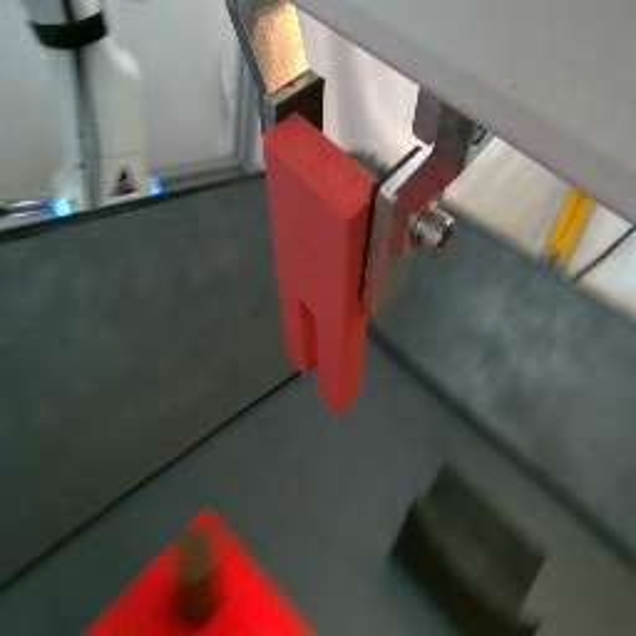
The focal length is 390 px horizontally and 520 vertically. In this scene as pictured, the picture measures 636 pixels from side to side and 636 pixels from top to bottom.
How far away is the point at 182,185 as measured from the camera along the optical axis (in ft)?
3.043

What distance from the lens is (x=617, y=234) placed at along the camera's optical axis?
0.583m

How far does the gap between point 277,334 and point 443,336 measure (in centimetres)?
25.7

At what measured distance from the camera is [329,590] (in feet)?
1.220

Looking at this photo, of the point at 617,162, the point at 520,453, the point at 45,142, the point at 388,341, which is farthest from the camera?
the point at 45,142

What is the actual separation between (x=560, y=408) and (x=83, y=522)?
571 millimetres

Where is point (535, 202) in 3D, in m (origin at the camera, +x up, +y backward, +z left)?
(0.146, -0.633, -0.369)

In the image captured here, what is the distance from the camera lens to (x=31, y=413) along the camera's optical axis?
34.2 centimetres

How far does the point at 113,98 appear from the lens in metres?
0.506

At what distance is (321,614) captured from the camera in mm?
356

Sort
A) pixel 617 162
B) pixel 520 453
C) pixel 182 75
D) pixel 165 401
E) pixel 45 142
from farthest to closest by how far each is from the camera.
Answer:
pixel 182 75
pixel 45 142
pixel 520 453
pixel 165 401
pixel 617 162

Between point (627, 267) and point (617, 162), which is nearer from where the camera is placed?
point (617, 162)

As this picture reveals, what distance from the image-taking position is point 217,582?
28.0 cm

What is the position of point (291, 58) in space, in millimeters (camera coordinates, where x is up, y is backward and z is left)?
(64, -126, 6)

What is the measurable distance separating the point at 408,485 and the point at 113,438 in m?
0.330

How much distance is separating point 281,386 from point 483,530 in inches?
10.77

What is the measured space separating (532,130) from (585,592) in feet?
1.653

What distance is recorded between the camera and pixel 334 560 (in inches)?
15.39

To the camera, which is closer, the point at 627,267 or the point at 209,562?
the point at 209,562

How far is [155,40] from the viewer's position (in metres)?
0.872

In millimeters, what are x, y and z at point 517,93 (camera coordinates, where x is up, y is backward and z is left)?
(29, -65, -35)

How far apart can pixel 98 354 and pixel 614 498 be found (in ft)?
1.989

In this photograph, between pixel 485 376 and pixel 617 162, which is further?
pixel 485 376
